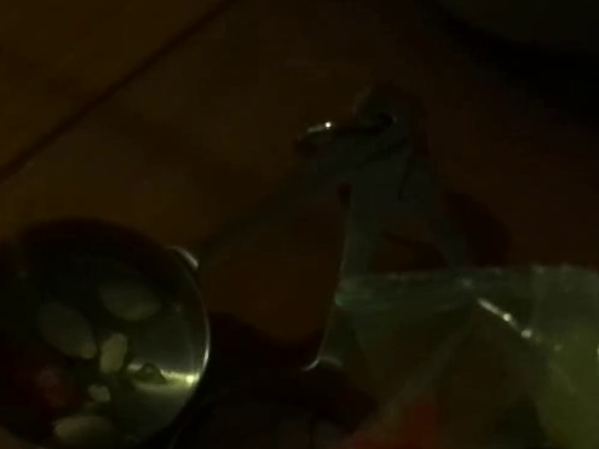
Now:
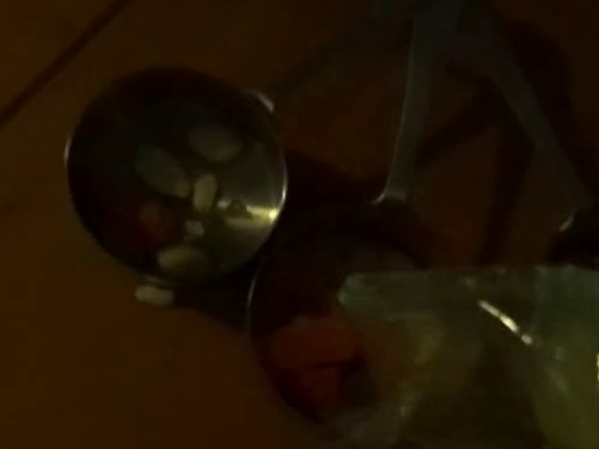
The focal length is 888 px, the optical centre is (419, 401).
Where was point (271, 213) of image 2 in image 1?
[190, 378]
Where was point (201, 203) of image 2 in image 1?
[109, 366]
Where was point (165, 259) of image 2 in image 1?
[62, 428]
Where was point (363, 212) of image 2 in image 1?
[293, 379]
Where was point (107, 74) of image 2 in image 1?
[9, 224]
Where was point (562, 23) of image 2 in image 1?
[497, 195]
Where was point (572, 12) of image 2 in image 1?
[508, 185]
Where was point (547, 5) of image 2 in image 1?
[482, 177]
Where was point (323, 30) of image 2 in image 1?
[253, 190]
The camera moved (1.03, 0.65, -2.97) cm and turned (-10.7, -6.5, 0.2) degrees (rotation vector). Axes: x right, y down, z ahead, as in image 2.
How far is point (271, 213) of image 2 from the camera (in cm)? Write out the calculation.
Match in image 1: (190, 378)
Lens distortion: small
Corrected for the turn = (190, 378) rotated by (10.7, 6.5, -0.2) degrees = (291, 212)
Disparity in x = 291 - 271 = 20 px
Pixels from centre = 291 - 419 = -128 px
Depth = (focal length * move right - pixels from centre * move ahead) / disparity = (888 * 1.03 - (-128) * (-2.97)) / 20 = (914.64 - 380.16) / 20 = 534.48 / 20 = 26.7 cm
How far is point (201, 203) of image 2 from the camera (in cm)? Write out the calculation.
Match in image 1: (109, 366)
Lens distortion: small
Corrected for the turn = (109, 366) rotated by (10.7, 6.5, -0.2) degrees = (212, 201)
Disparity in x = 212 - 201 = 11 px
Pixels from centre = 212 - 419 = -207 px
Depth = (focal length * move right - pixels from centre * move ahead) / disparity = (888 * 1.03 - (-207) * (-2.97)) / 11 = (914.64 - 614.79) / 11 = 299.85 / 11 = 27.3 cm
